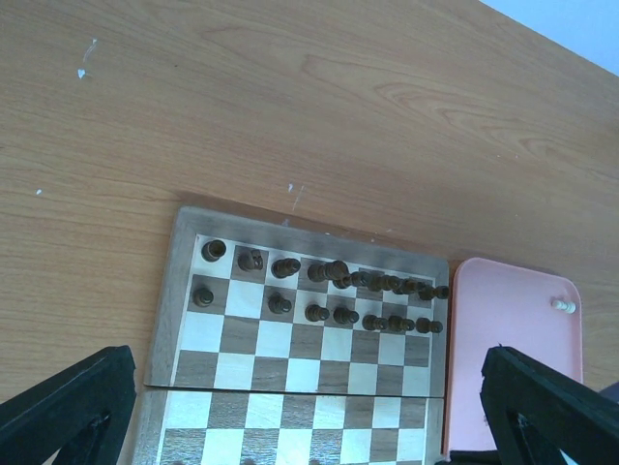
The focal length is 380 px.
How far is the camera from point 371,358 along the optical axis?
0.360m

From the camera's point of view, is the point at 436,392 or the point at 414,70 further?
the point at 414,70

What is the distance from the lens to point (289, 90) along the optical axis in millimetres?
393

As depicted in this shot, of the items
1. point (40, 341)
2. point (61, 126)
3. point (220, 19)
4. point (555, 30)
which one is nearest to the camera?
point (40, 341)

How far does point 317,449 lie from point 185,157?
28.3 centimetres

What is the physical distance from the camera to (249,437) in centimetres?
30.6

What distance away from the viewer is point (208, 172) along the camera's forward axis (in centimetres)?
34.8

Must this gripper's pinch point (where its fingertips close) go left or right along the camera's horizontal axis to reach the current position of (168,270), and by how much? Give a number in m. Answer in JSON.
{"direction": "left", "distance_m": 0.111}

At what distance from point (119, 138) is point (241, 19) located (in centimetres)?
17.6

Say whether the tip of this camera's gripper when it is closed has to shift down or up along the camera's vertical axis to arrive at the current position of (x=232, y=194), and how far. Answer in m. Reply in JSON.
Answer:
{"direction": "up", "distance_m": 0.072}

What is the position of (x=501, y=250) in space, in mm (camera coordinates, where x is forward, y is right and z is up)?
(482, 251, -21)

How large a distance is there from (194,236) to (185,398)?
0.416 feet

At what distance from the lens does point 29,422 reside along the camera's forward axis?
60mm

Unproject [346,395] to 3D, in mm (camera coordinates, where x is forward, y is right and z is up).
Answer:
(345, 37, -148)

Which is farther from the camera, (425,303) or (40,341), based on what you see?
(425,303)

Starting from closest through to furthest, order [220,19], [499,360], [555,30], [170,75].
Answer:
[499,360] → [170,75] → [220,19] → [555,30]

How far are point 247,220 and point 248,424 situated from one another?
169mm

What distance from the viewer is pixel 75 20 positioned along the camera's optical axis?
0.321 meters

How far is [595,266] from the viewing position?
55.5cm

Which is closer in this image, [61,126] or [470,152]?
[61,126]

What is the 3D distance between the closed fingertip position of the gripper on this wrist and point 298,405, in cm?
25.7

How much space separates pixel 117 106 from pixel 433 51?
385mm

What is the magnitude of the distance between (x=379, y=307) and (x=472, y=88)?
33.2 cm

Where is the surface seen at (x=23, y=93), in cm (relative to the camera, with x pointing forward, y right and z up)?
(29.8, -22.5, 11.2)

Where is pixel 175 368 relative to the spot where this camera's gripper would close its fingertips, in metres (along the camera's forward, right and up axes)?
(0.197, -0.102, -0.070)

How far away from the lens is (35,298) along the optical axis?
0.929 ft

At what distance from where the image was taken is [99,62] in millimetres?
324
